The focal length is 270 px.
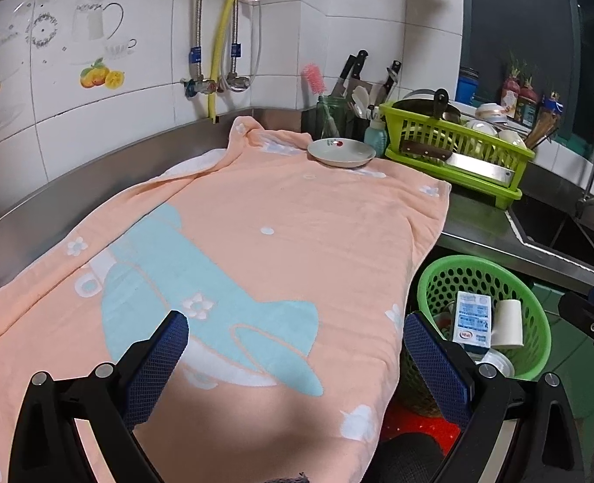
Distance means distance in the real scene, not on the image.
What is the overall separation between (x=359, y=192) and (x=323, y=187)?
0.243 feet

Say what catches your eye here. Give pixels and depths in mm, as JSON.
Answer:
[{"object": "stainless steel counter", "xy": [76, 182], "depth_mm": 342}]

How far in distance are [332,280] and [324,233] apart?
0.10 meters

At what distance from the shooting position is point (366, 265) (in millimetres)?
357

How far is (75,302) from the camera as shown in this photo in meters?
0.26

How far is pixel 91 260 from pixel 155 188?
20.6 cm

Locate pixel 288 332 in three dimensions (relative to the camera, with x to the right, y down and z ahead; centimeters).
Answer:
(-0.9, 9.4, 26.8)

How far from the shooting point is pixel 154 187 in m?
0.48

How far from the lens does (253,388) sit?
215 mm

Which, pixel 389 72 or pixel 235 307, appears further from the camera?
pixel 389 72

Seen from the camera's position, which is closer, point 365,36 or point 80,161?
point 80,161

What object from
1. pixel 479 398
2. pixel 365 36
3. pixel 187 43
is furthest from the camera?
pixel 365 36

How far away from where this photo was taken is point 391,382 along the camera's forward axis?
0.803 feet

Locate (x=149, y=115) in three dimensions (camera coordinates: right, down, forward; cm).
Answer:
(-31.3, -26.7, 46.5)

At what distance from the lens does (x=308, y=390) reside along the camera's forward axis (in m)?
0.22

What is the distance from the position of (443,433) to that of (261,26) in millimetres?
1131

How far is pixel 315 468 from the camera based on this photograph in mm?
155

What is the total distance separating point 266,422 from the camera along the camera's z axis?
0.19 meters
